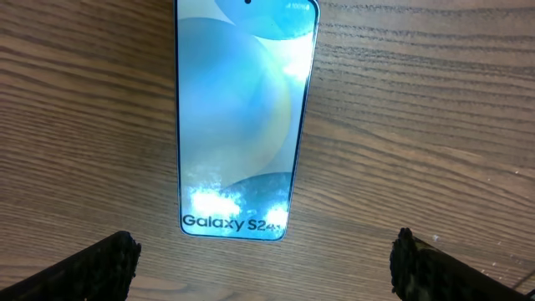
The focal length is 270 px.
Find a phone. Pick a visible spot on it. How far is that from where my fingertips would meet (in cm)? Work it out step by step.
Where the fingertips would meet: pixel (265, 247), depth: about 9.5 cm
Phone: pixel (246, 38), depth: about 14.3 cm
Ahead = object depth - fingertip depth = 14.3 - 9.5 = 4.8 cm
Right of the fingertips: about -1.1 cm
Down from the fingertips: about -9.3 cm
Distance = sqrt(ahead^2 + right^2 + down^2) = sqrt(4.8^2 + (-1.1)^2 + (-9.3)^2) = 10.5 cm
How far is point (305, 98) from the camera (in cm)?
15.7
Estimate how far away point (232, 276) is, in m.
0.222
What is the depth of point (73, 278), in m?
0.067
